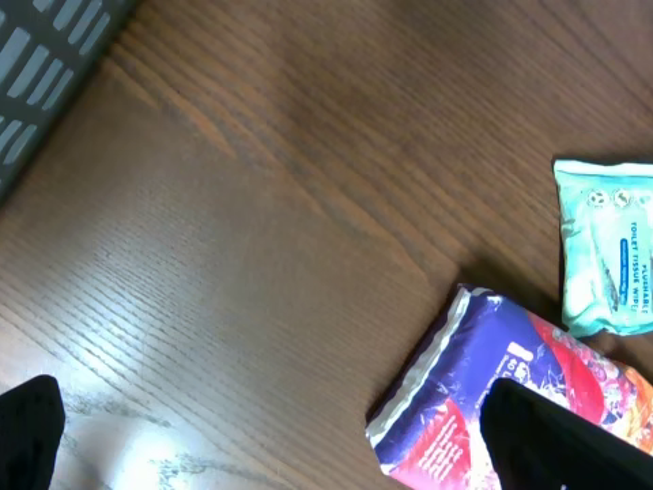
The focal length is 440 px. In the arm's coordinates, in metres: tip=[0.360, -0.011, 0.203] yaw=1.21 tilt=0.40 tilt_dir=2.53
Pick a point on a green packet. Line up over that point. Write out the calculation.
Green packet: pixel (622, 199)
Spot straight below the gripper: (236, 273)
Error right in the picture ≈ 0.255 m
Error up in the picture ≈ 0.055 m
Picture right, in the arm's axes = (cos(yaw), sin(yaw)) = (cos(1.21), sin(1.21)) = (0.353, 0.936)
Picture up, in the arm's axes = (-sin(yaw), cos(yaw)) = (-0.936, 0.353)
Move = error right × picture right + error up × picture up = 0.255 × (0.353, 0.936) + 0.055 × (-0.936, 0.353) = (0.039, 0.258) m
Target = tip + move = (0.360, -0.011) + (0.039, 0.258) = (0.399, 0.247) m
Distance to move = √(0.039² + 0.258²) = 0.261 m
Lined up before the move (within 0.02 m)? 0.261 ≥ 0.02, so no
